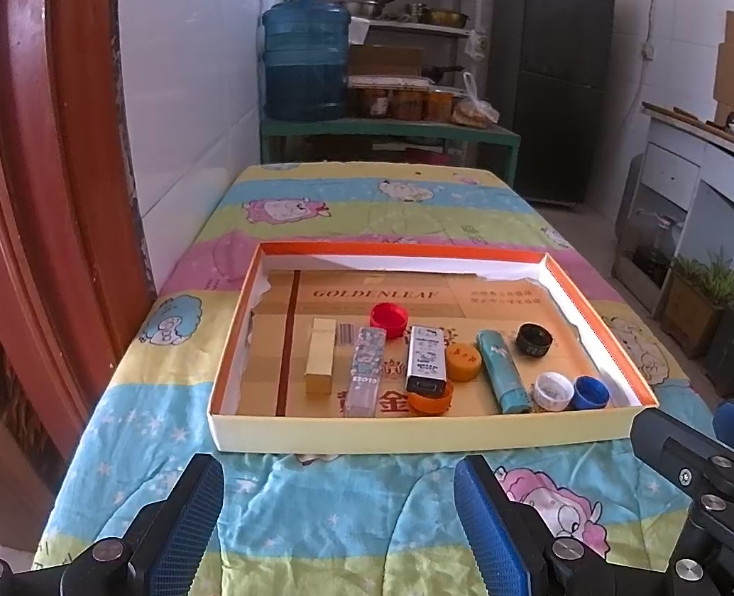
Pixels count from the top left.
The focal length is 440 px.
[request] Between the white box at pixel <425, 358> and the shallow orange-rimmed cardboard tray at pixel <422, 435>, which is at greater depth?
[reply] the white box
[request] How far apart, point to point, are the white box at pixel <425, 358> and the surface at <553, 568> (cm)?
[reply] around 22.5 cm
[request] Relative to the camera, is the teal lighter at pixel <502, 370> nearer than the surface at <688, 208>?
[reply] yes
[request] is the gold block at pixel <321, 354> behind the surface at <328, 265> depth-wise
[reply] no
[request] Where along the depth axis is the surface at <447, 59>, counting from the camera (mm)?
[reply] around 2321 mm
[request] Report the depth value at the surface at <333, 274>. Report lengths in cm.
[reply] around 43.0 cm
